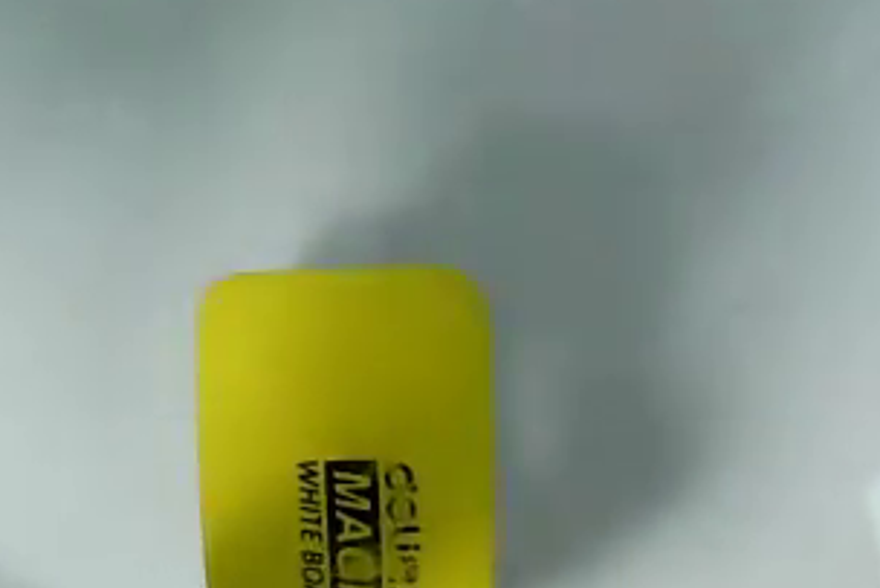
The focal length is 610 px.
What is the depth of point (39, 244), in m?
0.163
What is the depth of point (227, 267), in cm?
15.7
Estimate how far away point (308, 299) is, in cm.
9.0
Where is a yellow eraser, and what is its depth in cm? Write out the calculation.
Location: (343, 380)
Edge pixels: (207, 564), (494, 557)
Span in pixels = sqrt((494 - 207)^2 + (564 - 557)^2) = 287 px
Physical span: about 4.3 cm
Depth = focal length * physical span / span in pixels = 610 * 4.3 / 287 = 9.1 cm
